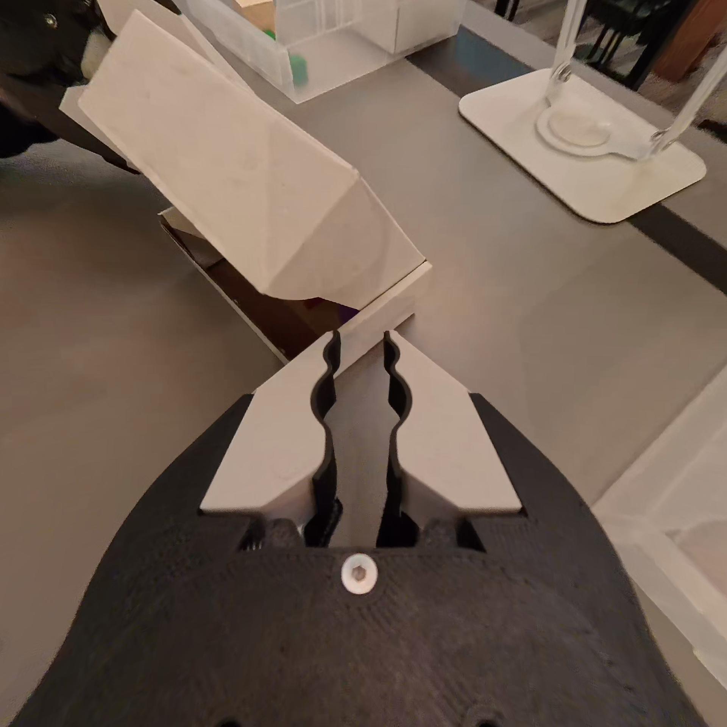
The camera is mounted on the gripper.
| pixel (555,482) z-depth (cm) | 6.9 |
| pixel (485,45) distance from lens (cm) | 40.6 |
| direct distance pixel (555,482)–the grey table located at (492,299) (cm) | 20.3 |
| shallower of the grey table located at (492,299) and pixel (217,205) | pixel (217,205) |
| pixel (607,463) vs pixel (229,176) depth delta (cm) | 7.8 |
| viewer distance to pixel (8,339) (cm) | 22.6 |
